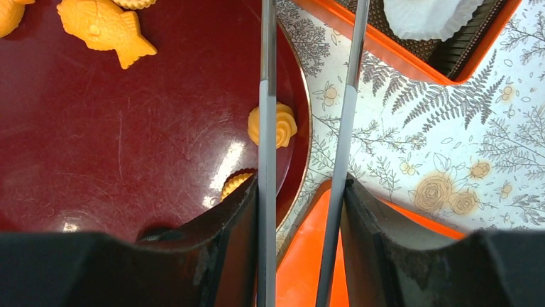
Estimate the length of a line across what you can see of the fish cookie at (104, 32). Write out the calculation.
Actual size ≈ 3.4 cm
Opposite edges: (94, 49), (119, 8)
Size in the image = √((119 - 94)² + (49 - 8)²) = 48 px
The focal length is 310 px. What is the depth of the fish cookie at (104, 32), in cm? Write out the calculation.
Depth = focal length × actual size / size in the image = 310 × 3.4 / 48 = 22.0 cm
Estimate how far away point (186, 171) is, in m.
0.262
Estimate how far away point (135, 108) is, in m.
0.242
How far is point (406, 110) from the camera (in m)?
0.286
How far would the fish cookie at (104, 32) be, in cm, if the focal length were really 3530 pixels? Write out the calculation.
Depth = focal length × actual size / size in the image = 3530 × 3.4 / 48 = 250.0 cm
